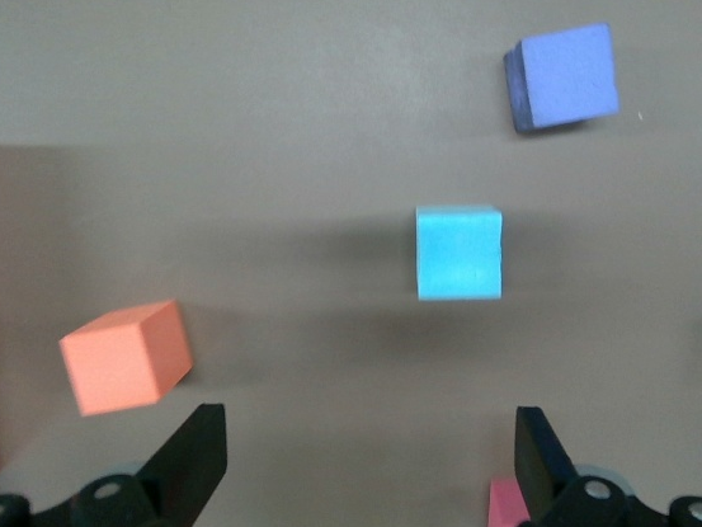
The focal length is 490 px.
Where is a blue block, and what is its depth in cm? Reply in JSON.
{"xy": [561, 83], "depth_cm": 32.8}
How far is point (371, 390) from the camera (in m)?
0.429
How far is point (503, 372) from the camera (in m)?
0.425
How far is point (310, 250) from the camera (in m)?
0.410
